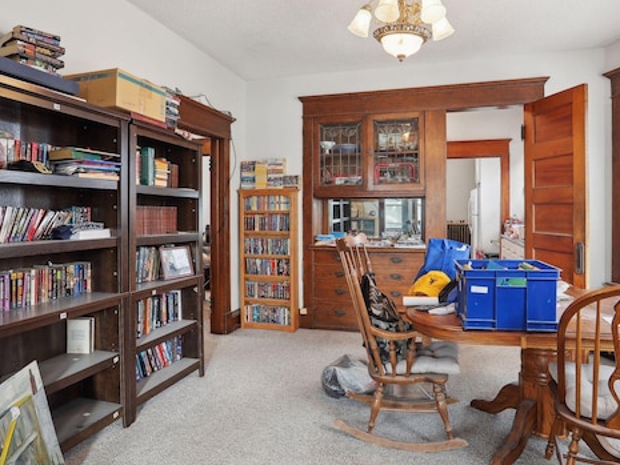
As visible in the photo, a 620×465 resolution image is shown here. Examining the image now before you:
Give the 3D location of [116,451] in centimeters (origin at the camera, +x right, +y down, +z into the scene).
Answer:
(-95, 108, 215)

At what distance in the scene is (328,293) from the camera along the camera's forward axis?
427 centimetres

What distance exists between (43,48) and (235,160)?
2.46 metres

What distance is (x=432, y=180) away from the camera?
399 centimetres

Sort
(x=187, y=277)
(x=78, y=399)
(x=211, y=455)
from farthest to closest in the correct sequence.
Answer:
(x=187, y=277), (x=78, y=399), (x=211, y=455)

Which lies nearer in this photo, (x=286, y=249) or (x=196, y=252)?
(x=196, y=252)

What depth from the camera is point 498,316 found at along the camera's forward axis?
1.72 metres

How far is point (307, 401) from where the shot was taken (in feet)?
8.65

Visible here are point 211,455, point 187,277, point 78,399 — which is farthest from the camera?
point 187,277

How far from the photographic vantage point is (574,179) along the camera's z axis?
301 centimetres

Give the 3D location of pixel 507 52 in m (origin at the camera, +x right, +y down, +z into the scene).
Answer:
(1.82, -1.66, 3.63)

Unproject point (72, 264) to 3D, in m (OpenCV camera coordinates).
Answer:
(-1.29, 0.17, 2.35)

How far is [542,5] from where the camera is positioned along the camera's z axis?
2.76 metres

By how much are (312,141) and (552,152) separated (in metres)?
2.25

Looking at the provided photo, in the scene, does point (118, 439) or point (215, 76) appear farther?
point (215, 76)

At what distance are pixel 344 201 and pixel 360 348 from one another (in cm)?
162

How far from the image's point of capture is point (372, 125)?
163 inches

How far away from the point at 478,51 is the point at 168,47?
2672mm

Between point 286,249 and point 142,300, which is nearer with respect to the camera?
point 142,300

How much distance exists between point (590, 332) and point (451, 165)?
655 centimetres

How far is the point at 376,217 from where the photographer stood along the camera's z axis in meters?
4.53

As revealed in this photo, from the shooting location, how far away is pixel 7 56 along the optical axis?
6.45ft

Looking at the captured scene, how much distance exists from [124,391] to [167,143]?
1.59m
